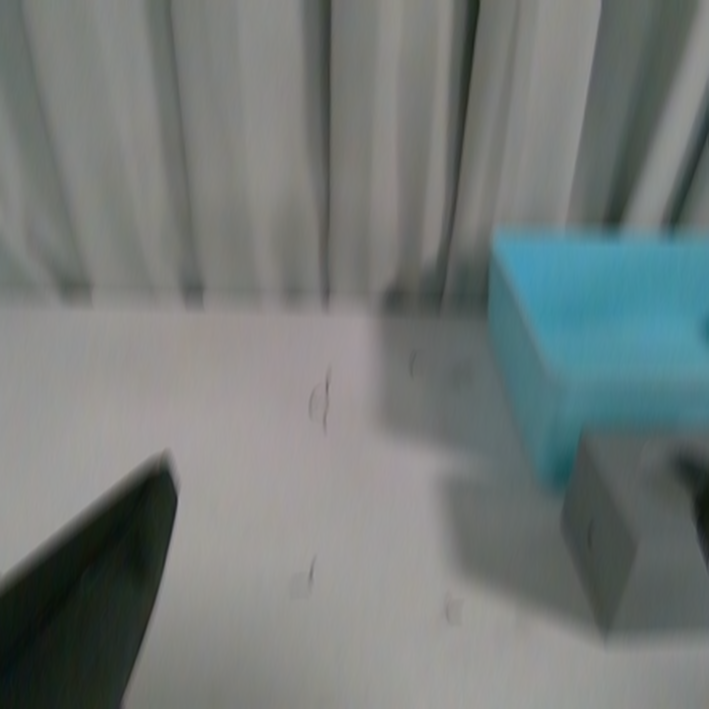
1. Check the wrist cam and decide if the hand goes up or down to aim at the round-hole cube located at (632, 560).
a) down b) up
a)
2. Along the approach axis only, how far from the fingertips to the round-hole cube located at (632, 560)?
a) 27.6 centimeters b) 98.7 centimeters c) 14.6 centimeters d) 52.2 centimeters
c)
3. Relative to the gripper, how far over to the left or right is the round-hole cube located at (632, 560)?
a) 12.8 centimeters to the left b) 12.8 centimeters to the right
b)
